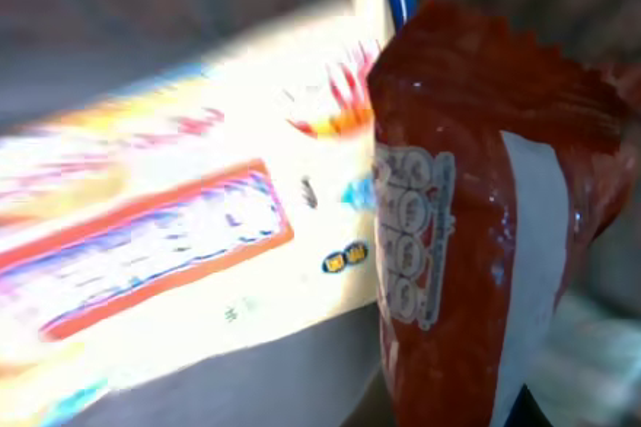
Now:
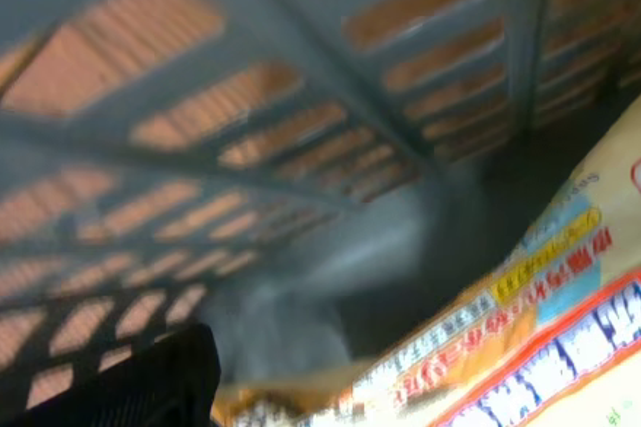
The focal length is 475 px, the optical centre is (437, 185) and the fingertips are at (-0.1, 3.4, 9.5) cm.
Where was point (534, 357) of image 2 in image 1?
[140, 220]
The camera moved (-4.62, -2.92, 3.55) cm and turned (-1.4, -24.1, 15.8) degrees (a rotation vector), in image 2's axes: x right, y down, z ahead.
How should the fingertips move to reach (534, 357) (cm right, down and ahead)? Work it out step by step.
In image 1: (140, 220)
Lens distortion: small
Corrected for the turn = (140, 220) rotated by (1.4, 24.1, -15.8) degrees = (385, 247)
Parallax in x = 385 − 534 = -149 px
Pixels from centre = 385 − 437 = -52 px
Depth = (focal length × move right − pixels from centre × move ahead) / parallax = (475 × (-4.62) − (-52) × 3.55) / (-149) = (-2194.5 − (-184.6)) / (-149) = -2009.9 / (-149) = 13.5 cm
Right of the camera = (x − centre x) × depth / focal length = (534 − 437) × 13.5 / 475 = 2.8 cm
Down from the camera = (y − centre y) × depth / focal length = (357 − 185) × 13.5 / 475 = 4.9 cm
Offset = (right, down, depth) − fingertips = (2.8, 4.9, 13.5) − (-0.1, 3.4, 9.5) = (2.9, 1.5, 4.0) cm
Between the fingers? no
